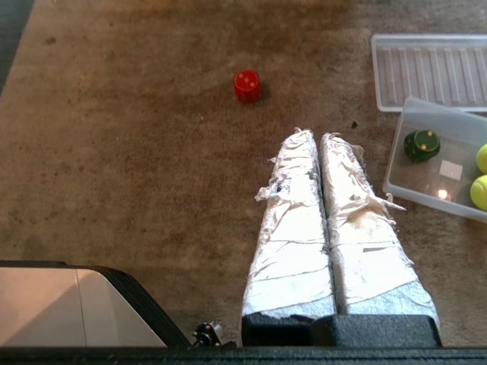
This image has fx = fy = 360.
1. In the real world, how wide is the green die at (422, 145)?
6.2 centimeters
